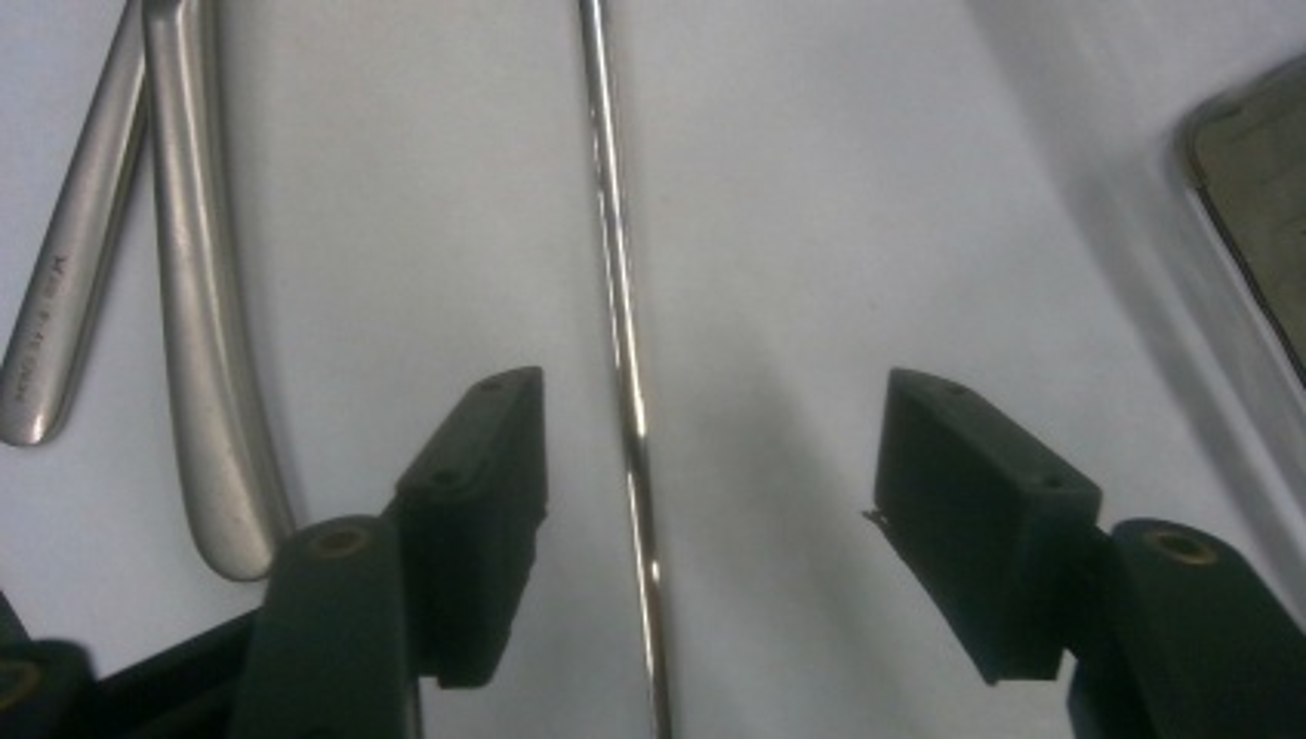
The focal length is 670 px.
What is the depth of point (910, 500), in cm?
9.1
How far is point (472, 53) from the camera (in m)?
0.13
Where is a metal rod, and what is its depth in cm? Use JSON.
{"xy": [60, 303], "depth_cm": 13.0}
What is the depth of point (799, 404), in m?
0.14
